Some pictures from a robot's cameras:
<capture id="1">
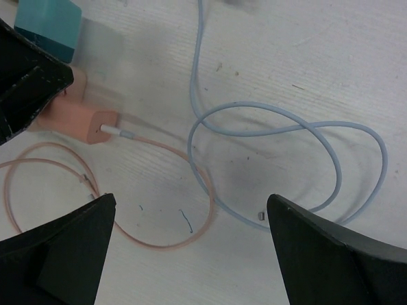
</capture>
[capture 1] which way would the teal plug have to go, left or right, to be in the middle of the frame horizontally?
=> right
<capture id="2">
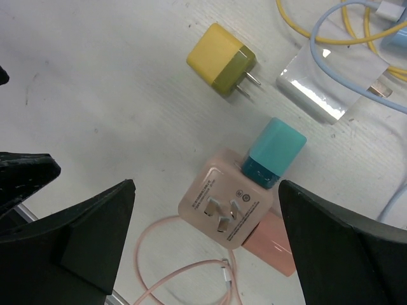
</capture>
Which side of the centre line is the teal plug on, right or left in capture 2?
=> right
